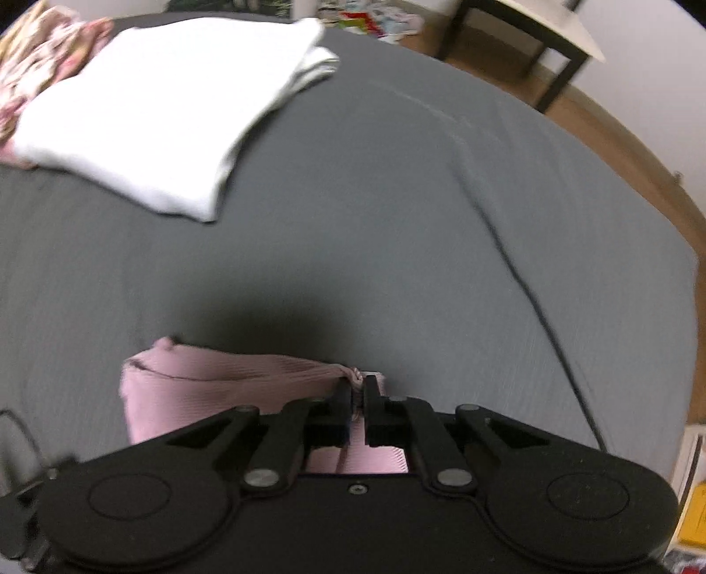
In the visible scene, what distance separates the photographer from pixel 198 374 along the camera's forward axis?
0.146 meters

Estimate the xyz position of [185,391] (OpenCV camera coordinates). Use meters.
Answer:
(-0.082, 0.039, 0.138)

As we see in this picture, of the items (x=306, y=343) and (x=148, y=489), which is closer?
(x=148, y=489)

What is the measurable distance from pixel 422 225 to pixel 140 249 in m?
0.174

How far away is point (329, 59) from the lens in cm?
18.6

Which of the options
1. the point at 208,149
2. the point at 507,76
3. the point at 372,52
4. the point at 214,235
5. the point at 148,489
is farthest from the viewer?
the point at 507,76

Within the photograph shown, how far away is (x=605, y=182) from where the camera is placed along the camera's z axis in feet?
0.790

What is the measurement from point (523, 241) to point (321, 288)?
0.142 metres

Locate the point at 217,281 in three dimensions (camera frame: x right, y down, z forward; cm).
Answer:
(-7.7, -1.5, 16.9)

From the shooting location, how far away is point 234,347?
0.538 feet

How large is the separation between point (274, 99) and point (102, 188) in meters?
0.135

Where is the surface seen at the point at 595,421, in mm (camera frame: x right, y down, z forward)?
(178, 84, 189)

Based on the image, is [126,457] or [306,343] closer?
[126,457]

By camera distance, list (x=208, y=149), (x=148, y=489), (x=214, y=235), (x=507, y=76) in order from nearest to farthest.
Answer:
(x=148, y=489) < (x=208, y=149) < (x=214, y=235) < (x=507, y=76)

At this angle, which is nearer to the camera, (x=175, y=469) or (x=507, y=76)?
(x=175, y=469)

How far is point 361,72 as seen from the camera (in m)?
0.215

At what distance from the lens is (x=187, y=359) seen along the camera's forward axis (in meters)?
0.147

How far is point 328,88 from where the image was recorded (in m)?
0.206

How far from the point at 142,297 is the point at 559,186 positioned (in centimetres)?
31.5

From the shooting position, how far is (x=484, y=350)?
0.186m

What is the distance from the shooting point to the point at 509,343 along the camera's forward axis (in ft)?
0.621

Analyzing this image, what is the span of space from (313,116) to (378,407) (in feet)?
0.639

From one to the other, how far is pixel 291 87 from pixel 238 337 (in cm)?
16.6
